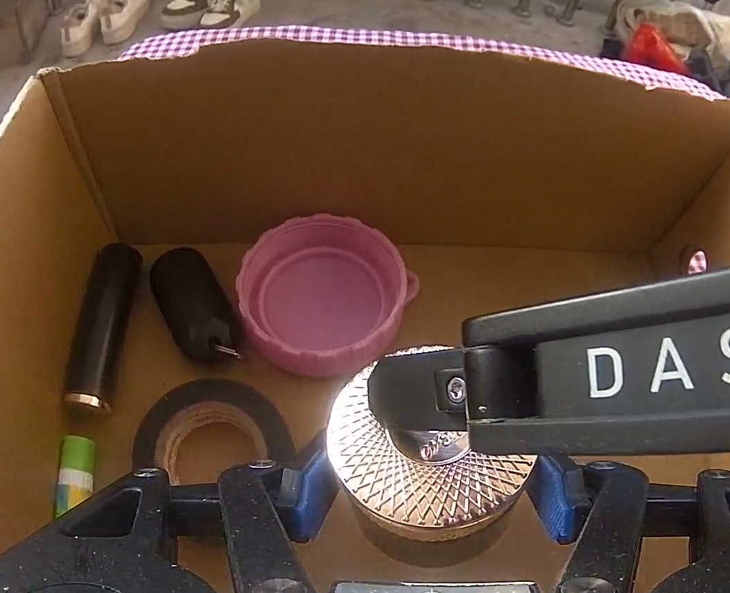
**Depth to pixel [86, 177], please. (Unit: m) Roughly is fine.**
Somewhere near 0.19 m.

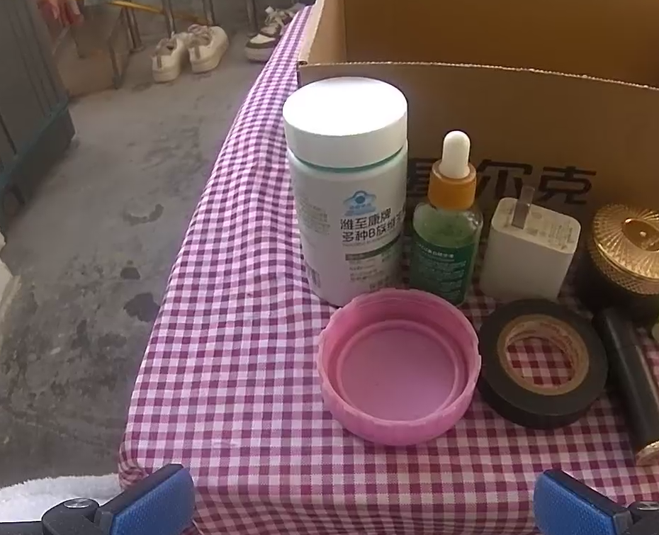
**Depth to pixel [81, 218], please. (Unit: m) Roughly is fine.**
Somewhere near 1.04 m.

